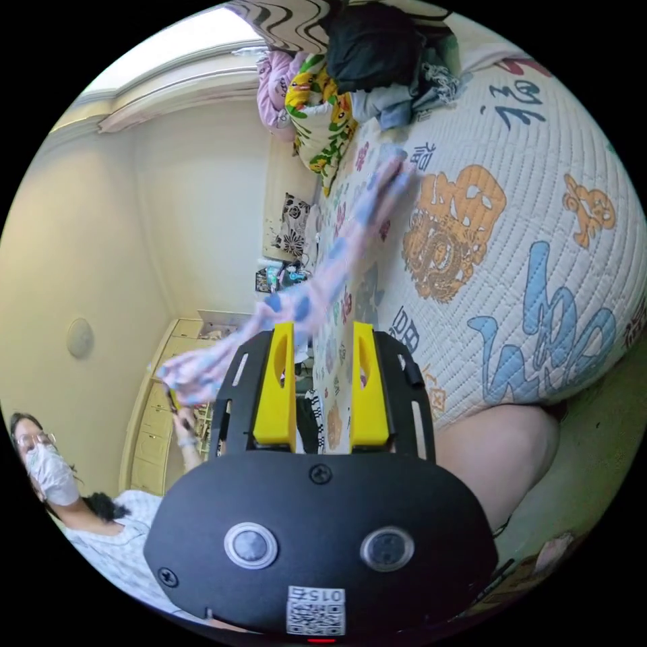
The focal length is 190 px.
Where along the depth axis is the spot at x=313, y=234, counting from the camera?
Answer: 1.42 m
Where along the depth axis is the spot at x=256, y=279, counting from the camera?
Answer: 2.38 m
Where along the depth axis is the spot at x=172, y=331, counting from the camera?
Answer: 2.59 m
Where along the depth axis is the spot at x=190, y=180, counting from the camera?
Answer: 1.40 m
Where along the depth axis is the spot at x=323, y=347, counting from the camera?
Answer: 0.86 m
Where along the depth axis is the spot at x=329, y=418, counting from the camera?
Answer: 0.64 m
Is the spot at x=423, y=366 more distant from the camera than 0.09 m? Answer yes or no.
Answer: yes
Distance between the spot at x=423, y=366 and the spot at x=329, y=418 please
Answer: 0.53 m
